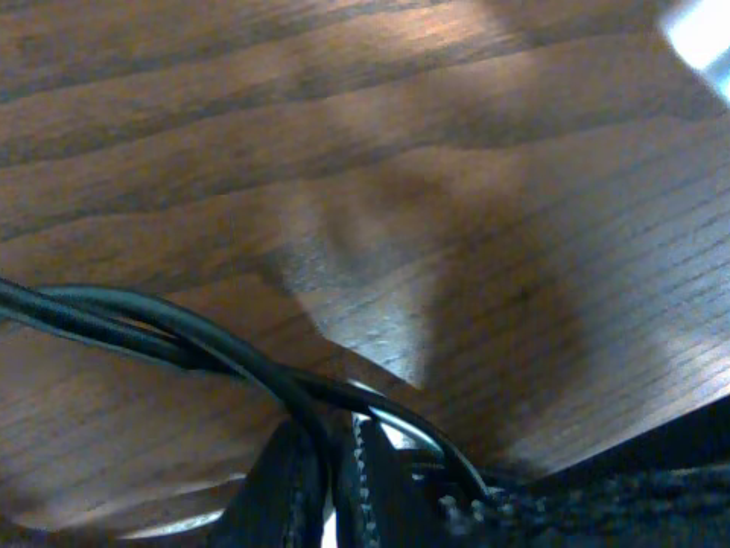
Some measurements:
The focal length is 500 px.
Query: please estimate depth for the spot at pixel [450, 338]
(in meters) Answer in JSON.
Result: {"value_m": 0.105}
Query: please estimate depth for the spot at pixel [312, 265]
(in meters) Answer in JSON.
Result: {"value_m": 0.094}
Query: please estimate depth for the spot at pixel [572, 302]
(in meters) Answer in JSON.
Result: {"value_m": 0.112}
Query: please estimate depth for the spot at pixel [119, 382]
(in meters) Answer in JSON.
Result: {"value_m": 0.086}
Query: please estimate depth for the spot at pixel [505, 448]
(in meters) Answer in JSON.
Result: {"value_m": 0.114}
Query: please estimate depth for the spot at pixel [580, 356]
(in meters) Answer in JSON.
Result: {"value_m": 0.116}
